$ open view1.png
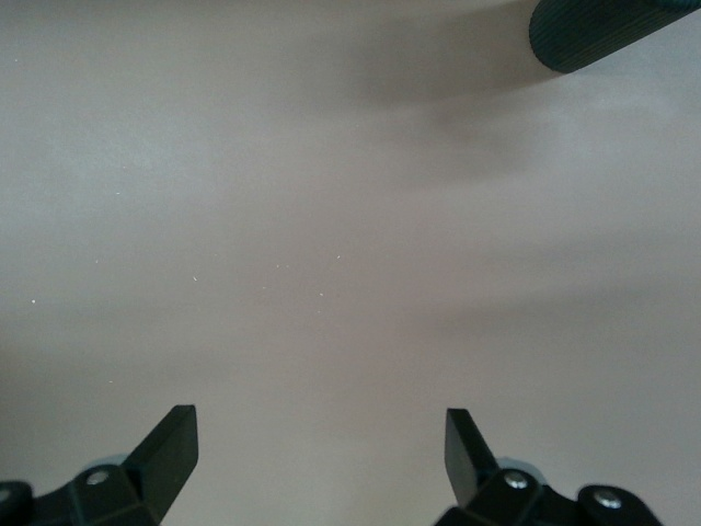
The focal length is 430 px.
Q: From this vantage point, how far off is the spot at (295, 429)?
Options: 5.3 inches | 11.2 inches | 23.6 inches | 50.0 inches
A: 23.6 inches
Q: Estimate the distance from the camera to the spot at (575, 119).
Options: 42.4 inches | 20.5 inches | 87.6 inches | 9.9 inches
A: 20.5 inches
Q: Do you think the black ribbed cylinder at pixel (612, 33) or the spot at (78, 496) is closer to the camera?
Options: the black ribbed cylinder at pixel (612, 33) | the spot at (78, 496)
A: the spot at (78, 496)
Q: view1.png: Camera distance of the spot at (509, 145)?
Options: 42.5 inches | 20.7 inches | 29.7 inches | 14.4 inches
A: 20.7 inches
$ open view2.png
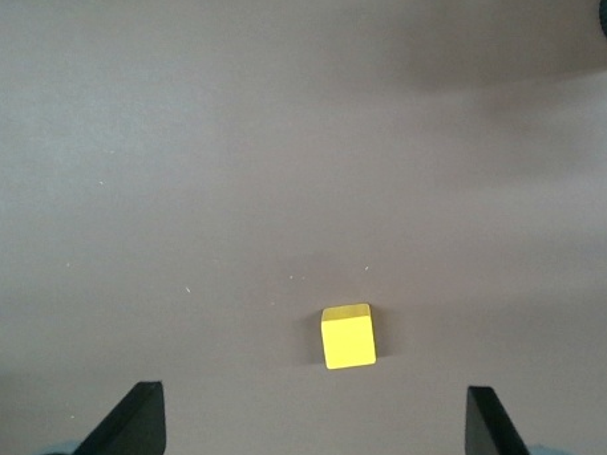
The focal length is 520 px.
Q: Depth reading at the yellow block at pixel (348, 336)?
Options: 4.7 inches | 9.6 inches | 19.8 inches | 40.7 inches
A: 19.8 inches
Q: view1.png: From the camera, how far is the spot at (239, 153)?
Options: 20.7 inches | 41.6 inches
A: 20.7 inches
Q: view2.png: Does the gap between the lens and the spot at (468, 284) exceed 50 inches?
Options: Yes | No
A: No
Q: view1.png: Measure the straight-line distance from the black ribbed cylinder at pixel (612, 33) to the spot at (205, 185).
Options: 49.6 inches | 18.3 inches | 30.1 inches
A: 18.3 inches
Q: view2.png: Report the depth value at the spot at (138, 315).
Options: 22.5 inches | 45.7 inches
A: 22.5 inches
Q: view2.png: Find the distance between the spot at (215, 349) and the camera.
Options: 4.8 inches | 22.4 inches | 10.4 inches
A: 22.4 inches
